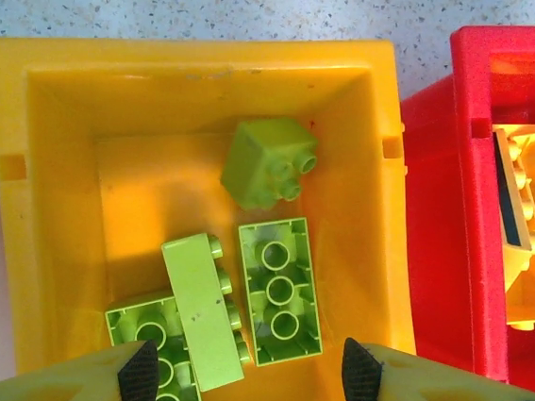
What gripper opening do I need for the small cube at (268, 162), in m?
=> 0.04 m
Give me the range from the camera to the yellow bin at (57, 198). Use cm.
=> 11 cm
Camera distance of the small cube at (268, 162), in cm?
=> 14 cm
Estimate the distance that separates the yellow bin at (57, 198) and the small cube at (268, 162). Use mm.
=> 76 mm
